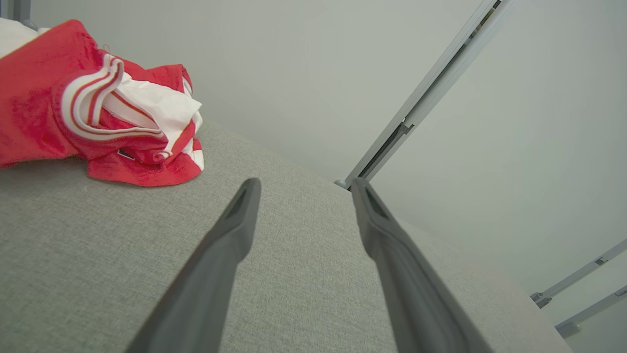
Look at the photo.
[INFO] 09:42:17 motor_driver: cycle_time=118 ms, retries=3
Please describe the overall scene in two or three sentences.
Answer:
A crumpled bundle of red and white fabric rests on a grey textured surface at the upper left. Two grey gripper fingers extend into the view from the bottom, and a pale wall with metal rails stands in the background. The view appears tilted.
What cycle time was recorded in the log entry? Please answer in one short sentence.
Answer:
The recorded cycle time was 118 ms.
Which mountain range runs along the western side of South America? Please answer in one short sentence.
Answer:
The Andes run along the western side of South America.
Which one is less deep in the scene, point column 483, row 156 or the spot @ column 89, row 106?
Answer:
the spot @ column 89, row 106
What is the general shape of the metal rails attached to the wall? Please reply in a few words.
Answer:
Long, straight and narrow.
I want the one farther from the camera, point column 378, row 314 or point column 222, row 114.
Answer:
point column 222, row 114
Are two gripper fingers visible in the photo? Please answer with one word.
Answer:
Yes
